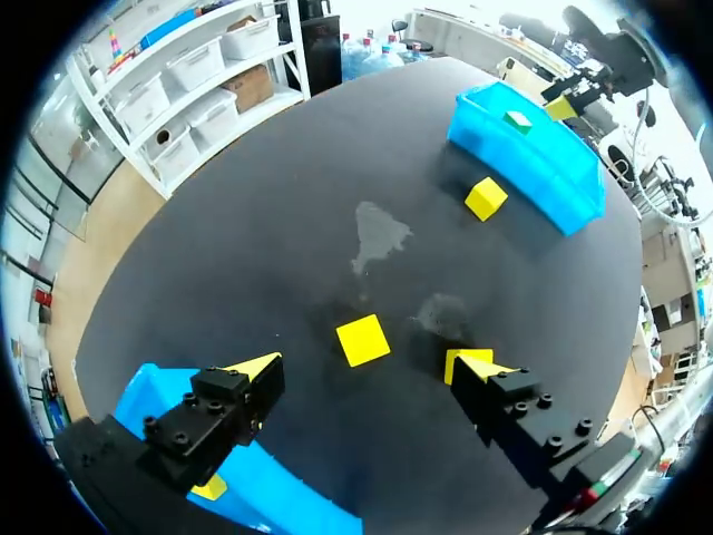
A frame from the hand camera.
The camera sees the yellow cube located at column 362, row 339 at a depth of 16 cm.
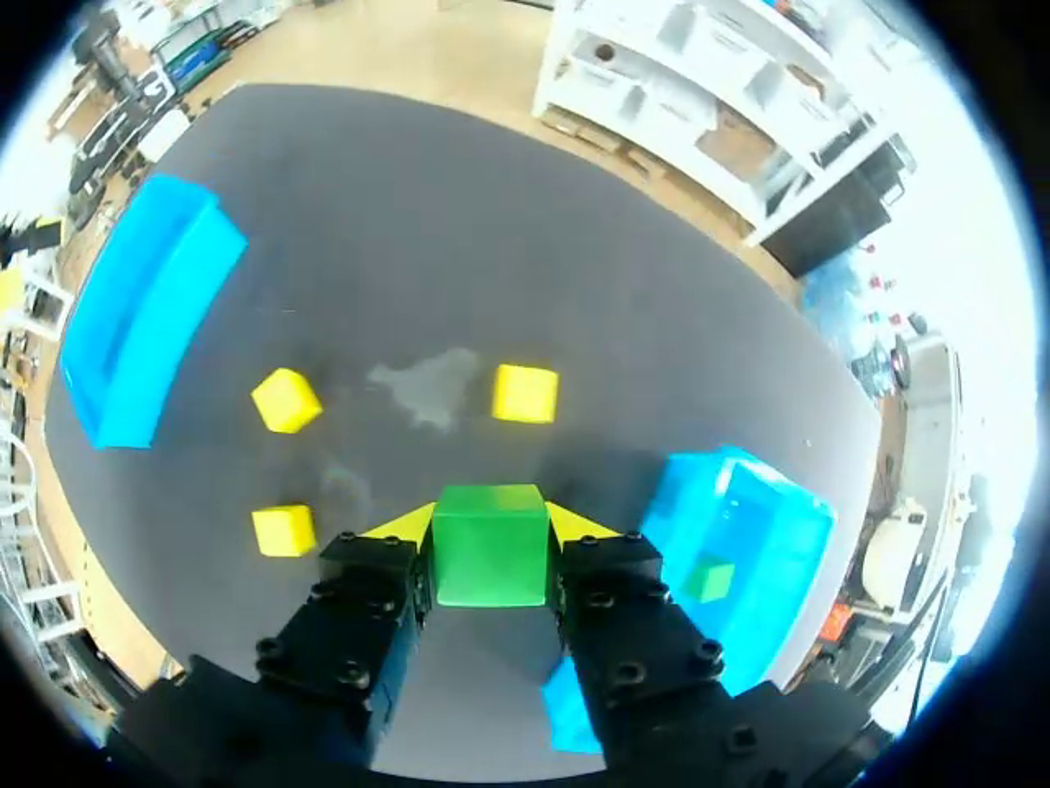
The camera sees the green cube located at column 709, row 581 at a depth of 19 cm.
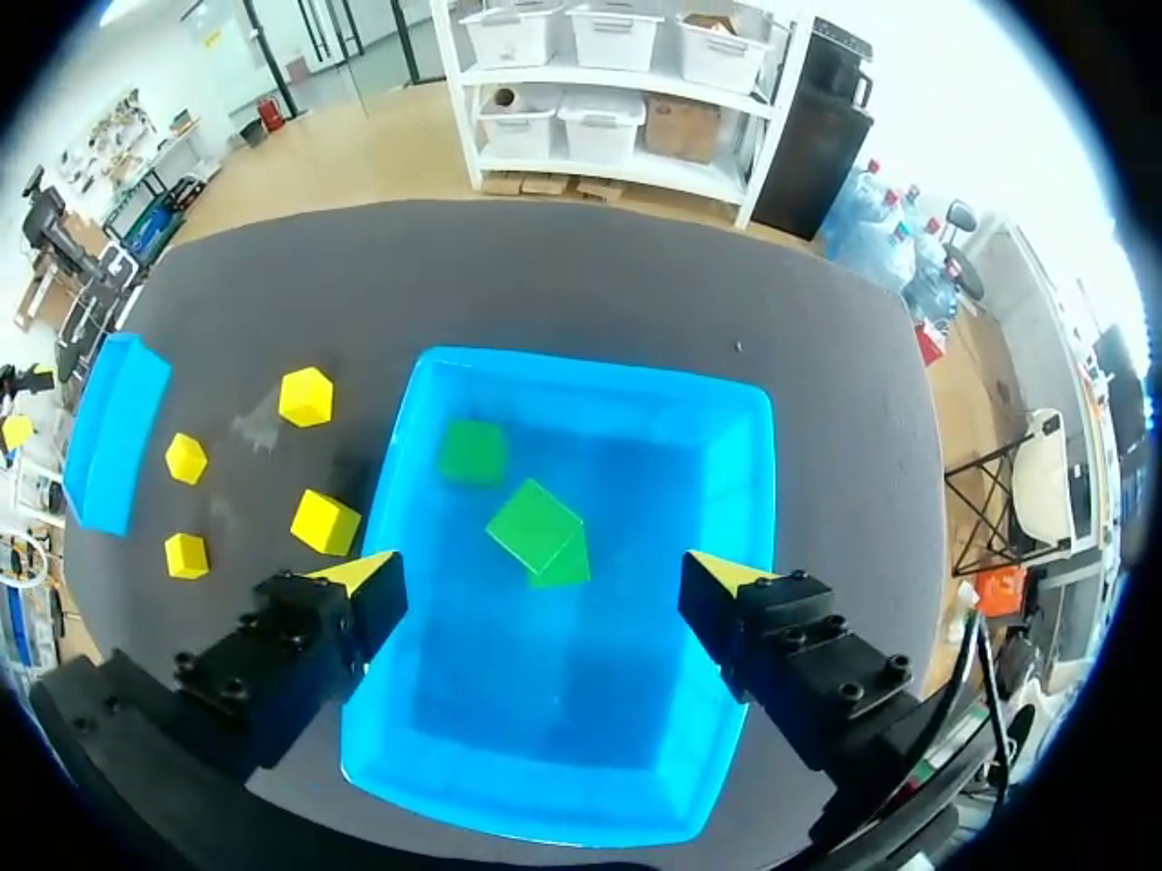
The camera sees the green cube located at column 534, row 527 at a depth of 15 cm.
